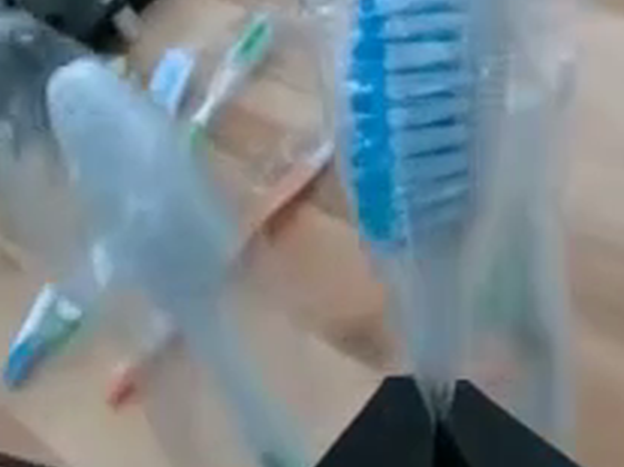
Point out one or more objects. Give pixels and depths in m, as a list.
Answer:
- wrapped blue-bristled toothbrush (426, 112): 0.097 m

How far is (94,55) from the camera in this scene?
0.527 m

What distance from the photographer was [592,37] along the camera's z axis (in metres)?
0.379

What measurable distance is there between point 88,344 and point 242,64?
0.528 feet

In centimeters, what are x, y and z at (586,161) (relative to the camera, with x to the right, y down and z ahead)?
(9.5, -2.5, 33.6)

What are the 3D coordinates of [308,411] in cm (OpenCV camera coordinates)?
(-0.1, 5.7, 31.4)

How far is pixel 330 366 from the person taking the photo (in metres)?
0.322

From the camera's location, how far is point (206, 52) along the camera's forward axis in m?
0.493

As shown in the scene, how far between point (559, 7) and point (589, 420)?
192mm

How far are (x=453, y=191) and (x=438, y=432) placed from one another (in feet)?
0.079

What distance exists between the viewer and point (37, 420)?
1.194ft

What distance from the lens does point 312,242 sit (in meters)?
0.366

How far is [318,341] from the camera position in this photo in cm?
33.2

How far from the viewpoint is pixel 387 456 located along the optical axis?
0.083 metres
